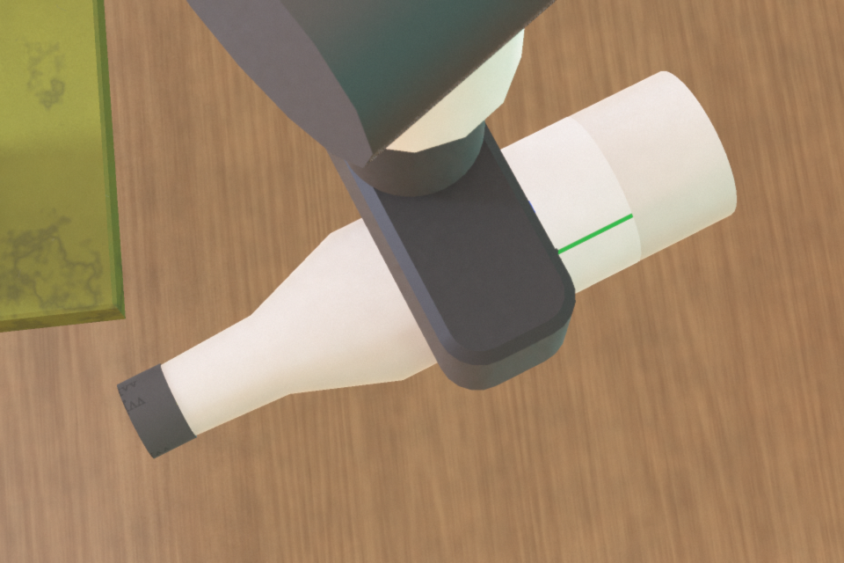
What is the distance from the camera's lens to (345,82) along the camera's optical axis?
28.1 cm

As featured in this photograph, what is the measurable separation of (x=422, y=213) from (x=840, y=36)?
4.841ft

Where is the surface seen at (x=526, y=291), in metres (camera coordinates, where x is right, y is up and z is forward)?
(0.028, -0.003, 0.426)

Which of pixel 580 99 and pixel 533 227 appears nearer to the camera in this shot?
pixel 533 227

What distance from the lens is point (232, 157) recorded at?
1.77m

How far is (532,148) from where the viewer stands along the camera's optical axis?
22.81 inches

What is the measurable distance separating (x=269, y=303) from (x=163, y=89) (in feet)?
4.11

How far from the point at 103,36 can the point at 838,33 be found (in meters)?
1.16

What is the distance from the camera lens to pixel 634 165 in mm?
570

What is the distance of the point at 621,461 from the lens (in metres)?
1.68

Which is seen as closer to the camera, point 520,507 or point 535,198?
point 535,198

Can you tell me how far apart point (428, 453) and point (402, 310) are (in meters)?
1.14

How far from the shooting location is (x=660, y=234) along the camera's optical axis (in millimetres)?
582

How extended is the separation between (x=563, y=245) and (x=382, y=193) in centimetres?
14.8

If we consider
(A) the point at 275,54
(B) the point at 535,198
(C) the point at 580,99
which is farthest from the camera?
(C) the point at 580,99

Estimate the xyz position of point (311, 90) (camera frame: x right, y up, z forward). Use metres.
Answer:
(-0.021, 0.036, 0.302)

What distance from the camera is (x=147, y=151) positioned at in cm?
176.9

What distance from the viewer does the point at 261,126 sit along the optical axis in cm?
177.7

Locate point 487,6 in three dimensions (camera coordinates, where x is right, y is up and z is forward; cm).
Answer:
(1.2, 5.0, 29.2)

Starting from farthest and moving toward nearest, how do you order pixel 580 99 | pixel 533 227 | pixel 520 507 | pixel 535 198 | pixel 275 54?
pixel 580 99 > pixel 520 507 > pixel 535 198 > pixel 533 227 > pixel 275 54

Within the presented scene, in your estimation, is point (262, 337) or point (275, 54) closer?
point (275, 54)

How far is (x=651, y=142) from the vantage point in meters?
0.57
